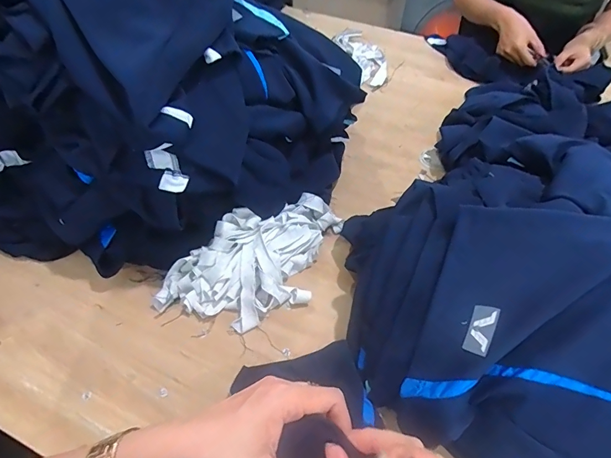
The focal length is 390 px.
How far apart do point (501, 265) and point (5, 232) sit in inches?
27.71

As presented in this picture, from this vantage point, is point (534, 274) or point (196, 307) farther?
point (196, 307)

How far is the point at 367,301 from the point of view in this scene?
477 millimetres

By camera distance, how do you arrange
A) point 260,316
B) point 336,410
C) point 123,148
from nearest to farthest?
point 336,410 < point 123,148 < point 260,316

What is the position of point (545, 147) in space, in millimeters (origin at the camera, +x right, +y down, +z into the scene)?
(323, -110, 521)

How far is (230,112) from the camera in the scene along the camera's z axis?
507 mm

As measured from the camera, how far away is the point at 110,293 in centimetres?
56.9

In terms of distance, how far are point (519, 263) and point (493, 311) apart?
0.195ft

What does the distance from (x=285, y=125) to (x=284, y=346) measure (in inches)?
12.56

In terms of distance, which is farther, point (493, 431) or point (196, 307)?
point (196, 307)

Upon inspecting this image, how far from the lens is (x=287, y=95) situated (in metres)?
0.59

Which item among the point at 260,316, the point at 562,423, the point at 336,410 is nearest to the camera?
the point at 336,410

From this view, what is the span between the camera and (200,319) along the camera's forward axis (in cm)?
54.6

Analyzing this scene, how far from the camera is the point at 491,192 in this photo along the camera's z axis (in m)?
0.47

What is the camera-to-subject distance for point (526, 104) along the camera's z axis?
683mm

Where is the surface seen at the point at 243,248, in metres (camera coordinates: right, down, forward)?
(-0.091, 0.028, 0.564)

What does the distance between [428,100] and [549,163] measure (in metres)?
0.42

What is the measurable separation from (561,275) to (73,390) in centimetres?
57.5

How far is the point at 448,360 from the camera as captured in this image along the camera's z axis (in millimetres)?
407

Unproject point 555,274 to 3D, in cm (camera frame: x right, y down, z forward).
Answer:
(25.7, 4.6, 39.9)

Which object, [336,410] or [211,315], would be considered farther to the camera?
[211,315]

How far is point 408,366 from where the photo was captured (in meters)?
0.43

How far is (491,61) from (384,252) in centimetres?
70.0
